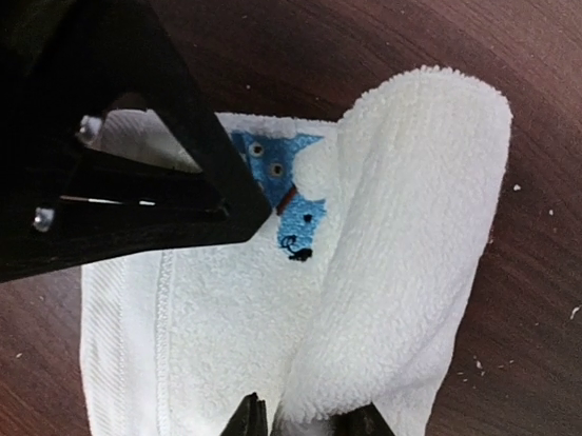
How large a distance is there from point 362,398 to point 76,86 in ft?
0.293

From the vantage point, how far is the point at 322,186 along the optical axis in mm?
124

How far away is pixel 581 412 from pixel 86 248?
22.2 cm

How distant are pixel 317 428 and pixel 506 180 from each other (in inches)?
4.65

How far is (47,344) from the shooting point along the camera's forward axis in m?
0.130

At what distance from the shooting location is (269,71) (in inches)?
5.25

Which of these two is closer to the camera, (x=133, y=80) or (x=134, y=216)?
(x=133, y=80)

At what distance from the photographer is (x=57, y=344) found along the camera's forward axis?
0.130 metres

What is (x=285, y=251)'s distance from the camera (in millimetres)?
124

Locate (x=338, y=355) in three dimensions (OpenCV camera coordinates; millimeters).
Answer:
(11, 33, 81)

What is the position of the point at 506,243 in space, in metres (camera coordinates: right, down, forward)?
(0.088, 0.011, 0.128)

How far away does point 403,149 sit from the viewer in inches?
3.37

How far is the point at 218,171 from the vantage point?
85 millimetres

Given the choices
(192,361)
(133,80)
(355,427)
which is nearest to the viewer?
(133,80)

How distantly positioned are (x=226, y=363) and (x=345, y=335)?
62 millimetres

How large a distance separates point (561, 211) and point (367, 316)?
0.115 metres

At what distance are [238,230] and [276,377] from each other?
0.058 meters

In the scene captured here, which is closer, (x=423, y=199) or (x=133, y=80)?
(x=133, y=80)

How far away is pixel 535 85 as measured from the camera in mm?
131

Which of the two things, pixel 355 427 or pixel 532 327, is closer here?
pixel 355 427

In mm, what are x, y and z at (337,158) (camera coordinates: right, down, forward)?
(16, -21, 123)

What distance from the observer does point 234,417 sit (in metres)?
0.078

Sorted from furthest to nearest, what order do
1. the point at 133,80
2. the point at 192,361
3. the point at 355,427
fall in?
the point at 192,361 > the point at 355,427 > the point at 133,80
